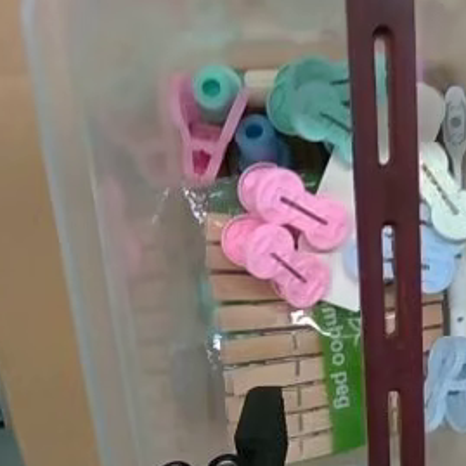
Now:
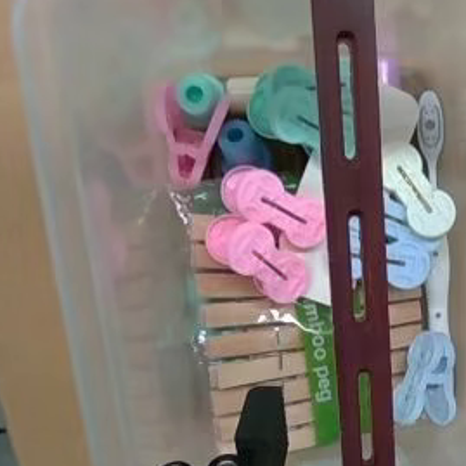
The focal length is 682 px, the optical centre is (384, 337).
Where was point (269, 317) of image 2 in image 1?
[287, 321]
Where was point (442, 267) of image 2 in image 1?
[465, 270]
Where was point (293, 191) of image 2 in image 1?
[313, 190]
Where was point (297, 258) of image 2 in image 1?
[316, 260]
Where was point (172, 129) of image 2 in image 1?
[187, 123]
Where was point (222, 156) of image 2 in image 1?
[239, 153]
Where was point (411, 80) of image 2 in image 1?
[435, 74]
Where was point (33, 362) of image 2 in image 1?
[42, 364]
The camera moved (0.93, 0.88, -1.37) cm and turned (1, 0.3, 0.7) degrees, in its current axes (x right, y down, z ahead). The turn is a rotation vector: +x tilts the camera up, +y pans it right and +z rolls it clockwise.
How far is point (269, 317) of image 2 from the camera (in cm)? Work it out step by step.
In image 1: (287, 321)
Lens distortion: small
Without the rotation = (287, 321) rotated by (-1, -0.3, -0.7) degrees = (283, 334)
Disparity in y = 334 - 317 = 17 px
Pixels from centre = 334 - 337 = -3 px
Depth = (focal length * move down - pixels from centre * move ahead) / disparity = (682 * 0.88 - (-3) * (-1.37)) / 17 = (600.16 - 4.11) / 17 = 596.05 / 17 = 35.1 cm
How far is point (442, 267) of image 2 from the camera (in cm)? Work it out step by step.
In image 1: (465, 270)
Lens distortion: small
Without the rotation = (465, 270) rotated by (-1, -0.3, -0.7) degrees = (461, 281)
Disparity in x = 461 - 442 = 19 px
Pixels from centre = 461 - 384 = 77 px
Depth = (focal length * move right - pixels from centre * move ahead) / disparity = (682 * 0.93 - 77 * (-1.37)) / 19 = (634.26 - (-105.49)) / 19 = 739.75 / 19 = 38.9 cm
